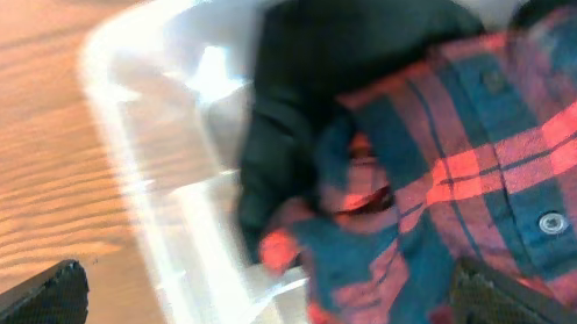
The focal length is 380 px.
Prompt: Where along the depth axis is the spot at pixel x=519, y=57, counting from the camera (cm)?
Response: 21.2 cm

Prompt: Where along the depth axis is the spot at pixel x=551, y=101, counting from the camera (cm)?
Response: 20.2 cm

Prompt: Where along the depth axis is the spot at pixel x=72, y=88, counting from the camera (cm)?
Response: 34.4 cm

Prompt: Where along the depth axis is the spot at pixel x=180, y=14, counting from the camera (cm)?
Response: 20.8 cm

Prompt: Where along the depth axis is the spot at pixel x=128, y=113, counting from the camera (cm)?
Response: 20.6 cm

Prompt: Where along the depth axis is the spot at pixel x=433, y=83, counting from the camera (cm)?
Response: 20.6 cm

